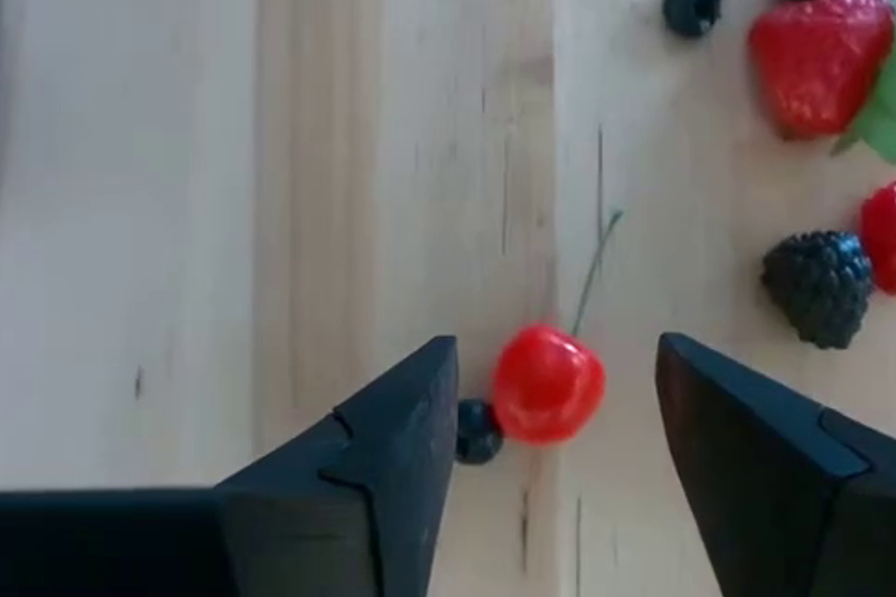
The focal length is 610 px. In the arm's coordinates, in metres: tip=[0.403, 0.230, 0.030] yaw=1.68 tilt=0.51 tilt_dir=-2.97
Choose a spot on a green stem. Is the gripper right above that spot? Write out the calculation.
Green stem: pixel (617, 213)
Spot straight below the gripper: (566, 367)
Gap right in the image ~ 0.014 m
Gap up in the image ~ 0.037 m
Image right, in the arm's axes = (cos(yaw), sin(yaw)) = (cos(1.68), sin(1.68)) = (-0.109, 0.994)
Image up, in the arm's axes = (-sin(yaw), cos(yaw)) = (-0.994, -0.109)
Move = gap right * image right + gap up * image up = 0.014 * (-0.109, 0.994) + 0.037 * (-0.994, -0.109) = (-0.038, 0.010) m
New position = tip + move = (0.403, 0.230) + (-0.038, 0.010) = (0.365, 0.240) m
Length of the move = sqrt((-0.038)**2 + 0.010**2) = 0.039 m
Lined up (within 0.02 m)? 0.039 >= 0.02, so no
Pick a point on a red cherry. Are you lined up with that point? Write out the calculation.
Red cherry: pixel (547, 376)
Spot straight below the gripper: (566, 367)
Gap right in the image ~ -0.004 m
Gap up in the image ~ -0.002 m
Image right, in the arm's axes = (cos(yaw), sin(yaw)) = (cos(1.68), sin(1.68)) = (-0.109, 0.994)
Image up, in the arm's axes = (-sin(yaw), cos(yaw)) = (-0.994, -0.109)
Move = gap right * image right + gap up * image up = -0.004 * (-0.109, 0.994) + (-0.002) * (-0.994, -0.109) = (0.002, -0.004) m
New position = tip + move = (0.403, 0.230) + (0.002, -0.004) = (0.405, 0.226) m
Length of the move = sqrt(0.002**2 + (-0.004)**2) = 0.004 m
Lined up (within 0.02 m)? 0.004 < 0.02, so yes
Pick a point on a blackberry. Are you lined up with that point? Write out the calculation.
Blackberry: pixel (819, 278)
Spot straight below the gripper: (566, 367)
Gap right in the image ~ 0.055 m
Gap up in the image ~ 0.019 m
Image right, in the arm's axes = (cos(yaw), sin(yaw)) = (cos(1.68), sin(1.68)) = (-0.109, 0.994)
Image up, in the arm's axes = (-sin(yaw), cos(yaw)) = (-0.994, -0.109)
Move = gap right * image right + gap up * image up = 0.055 * (-0.109, 0.994) + 0.019 * (-0.994, -0.109) = (-0.025, 0.053) m
New position = tip + move = (0.403, 0.230) + (-0.025, 0.053) = (0.378, 0.283) m
Length of the move = sqrt((-0.025)**2 + 0.053**2) = 0.059 m
Lined up (within 0.02 m)? 0.059 >= 0.02, so no
